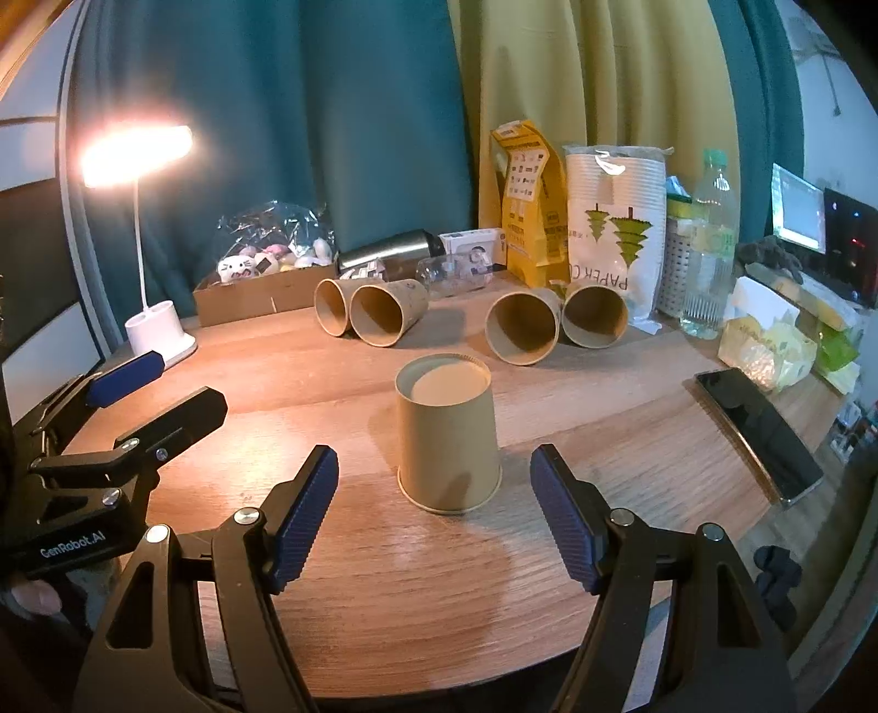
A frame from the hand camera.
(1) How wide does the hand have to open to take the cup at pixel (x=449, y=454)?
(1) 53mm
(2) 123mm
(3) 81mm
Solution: 1
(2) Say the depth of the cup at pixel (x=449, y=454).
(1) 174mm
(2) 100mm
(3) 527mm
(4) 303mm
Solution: 1
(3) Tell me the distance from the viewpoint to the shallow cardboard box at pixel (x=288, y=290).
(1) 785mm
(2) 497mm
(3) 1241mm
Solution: 2
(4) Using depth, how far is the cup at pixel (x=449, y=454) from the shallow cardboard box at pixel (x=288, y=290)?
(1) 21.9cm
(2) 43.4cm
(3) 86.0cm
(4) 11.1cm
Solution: 2
